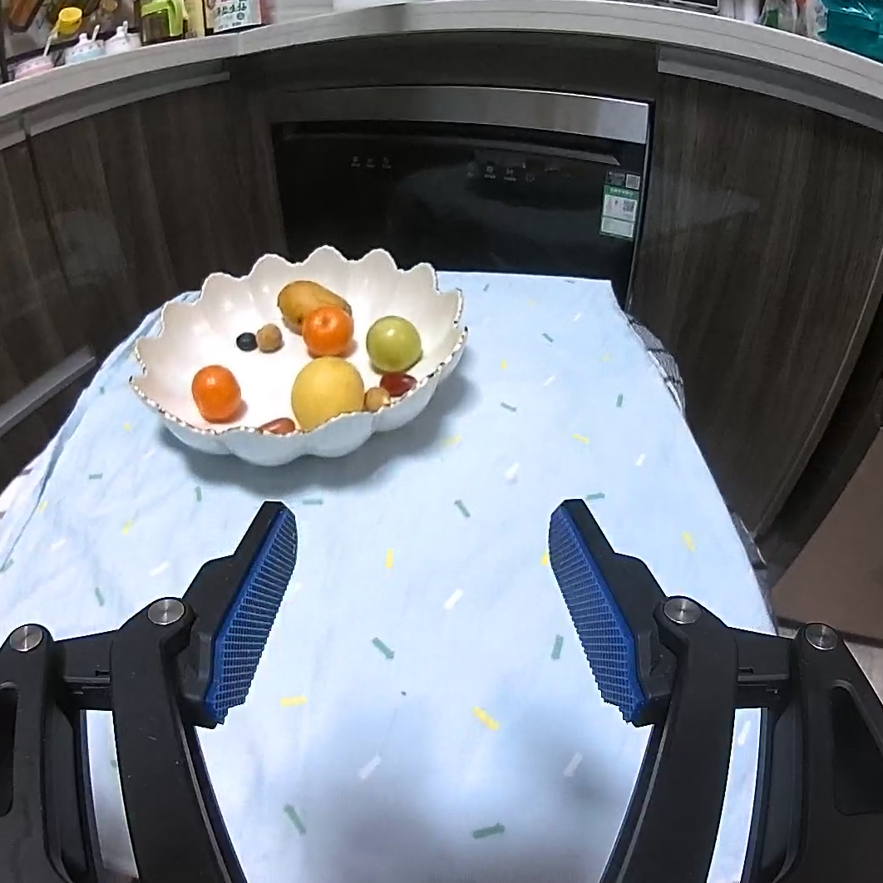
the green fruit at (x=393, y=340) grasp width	46 millimeters
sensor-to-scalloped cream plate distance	456 millimeters
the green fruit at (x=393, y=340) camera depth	426 millimeters
